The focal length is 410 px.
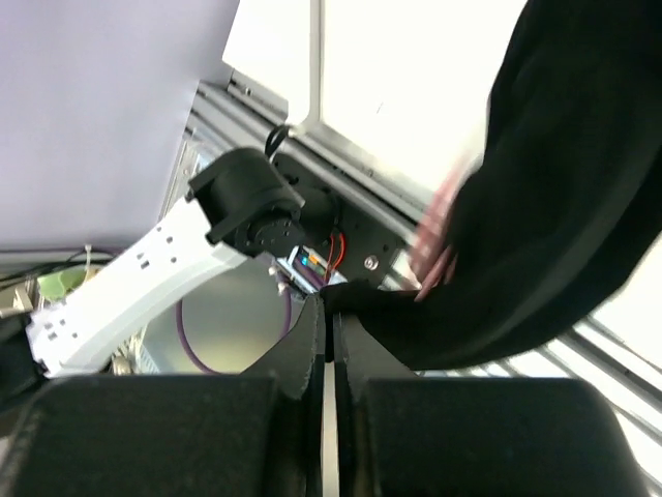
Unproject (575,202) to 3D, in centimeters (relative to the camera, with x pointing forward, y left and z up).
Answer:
(26.4, -15.8, 3.3)

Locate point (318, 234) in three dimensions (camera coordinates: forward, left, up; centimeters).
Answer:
(41.2, 1.7, 1.9)

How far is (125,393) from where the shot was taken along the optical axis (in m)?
0.034

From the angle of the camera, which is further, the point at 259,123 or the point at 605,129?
the point at 259,123

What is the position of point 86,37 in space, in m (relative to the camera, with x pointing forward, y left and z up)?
(0.472, 0.293, 0.253)

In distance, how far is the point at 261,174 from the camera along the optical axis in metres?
0.332

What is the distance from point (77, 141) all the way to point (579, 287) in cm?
59.2

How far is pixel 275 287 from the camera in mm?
510

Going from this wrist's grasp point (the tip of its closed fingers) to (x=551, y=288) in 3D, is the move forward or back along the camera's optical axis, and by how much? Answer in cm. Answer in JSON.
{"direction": "forward", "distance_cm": 12.5}

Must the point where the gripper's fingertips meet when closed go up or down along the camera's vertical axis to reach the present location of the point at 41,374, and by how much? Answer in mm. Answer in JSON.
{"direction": "down", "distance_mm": 83}

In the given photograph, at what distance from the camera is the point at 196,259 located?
1.088 feet

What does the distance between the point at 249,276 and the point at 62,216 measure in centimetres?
28.3

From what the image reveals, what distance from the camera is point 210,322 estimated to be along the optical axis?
603 millimetres

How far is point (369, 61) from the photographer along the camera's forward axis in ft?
1.343

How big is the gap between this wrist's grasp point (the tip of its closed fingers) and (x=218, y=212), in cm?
21.2

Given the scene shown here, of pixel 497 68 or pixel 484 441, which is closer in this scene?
pixel 484 441

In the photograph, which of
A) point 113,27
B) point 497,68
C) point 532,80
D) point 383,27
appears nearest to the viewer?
point 532,80

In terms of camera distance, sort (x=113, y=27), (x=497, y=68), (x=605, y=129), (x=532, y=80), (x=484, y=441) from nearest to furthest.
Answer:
(x=484, y=441) < (x=605, y=129) < (x=532, y=80) < (x=497, y=68) < (x=113, y=27)

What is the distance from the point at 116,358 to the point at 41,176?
0.411 m

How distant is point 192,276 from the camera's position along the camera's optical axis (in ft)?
1.131

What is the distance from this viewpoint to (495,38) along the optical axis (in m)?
0.330

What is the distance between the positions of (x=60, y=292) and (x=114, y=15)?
0.555m

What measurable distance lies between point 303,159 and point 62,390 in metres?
0.452

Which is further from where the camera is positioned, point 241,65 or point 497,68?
point 241,65

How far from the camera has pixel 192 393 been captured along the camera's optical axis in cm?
3.4

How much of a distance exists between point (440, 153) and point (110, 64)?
429 millimetres

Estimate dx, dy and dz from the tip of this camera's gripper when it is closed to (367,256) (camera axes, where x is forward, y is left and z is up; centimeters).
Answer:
(26.1, -3.5, 1.6)
